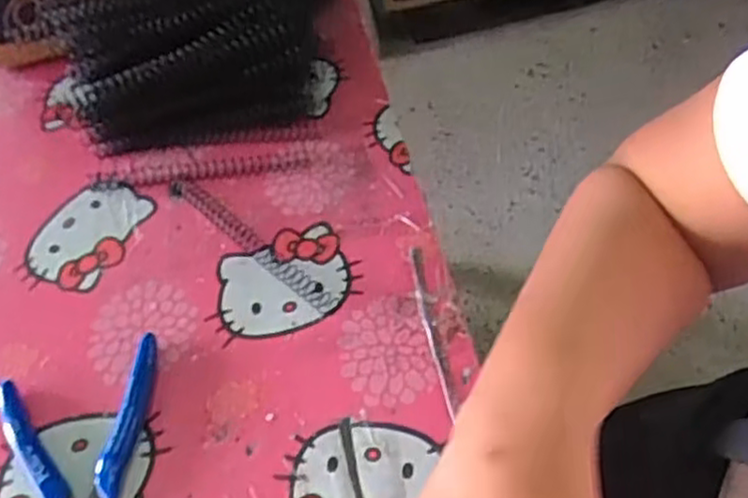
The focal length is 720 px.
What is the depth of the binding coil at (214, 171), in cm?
49.7
